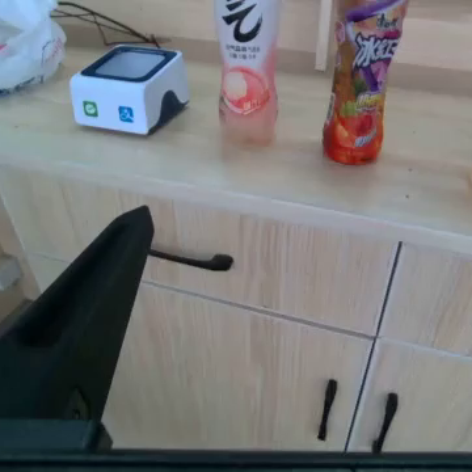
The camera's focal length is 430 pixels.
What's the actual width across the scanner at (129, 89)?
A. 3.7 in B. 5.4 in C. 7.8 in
B
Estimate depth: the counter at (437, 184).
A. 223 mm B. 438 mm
B
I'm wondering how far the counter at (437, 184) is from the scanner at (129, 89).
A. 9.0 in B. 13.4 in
B
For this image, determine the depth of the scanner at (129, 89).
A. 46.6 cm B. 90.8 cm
A
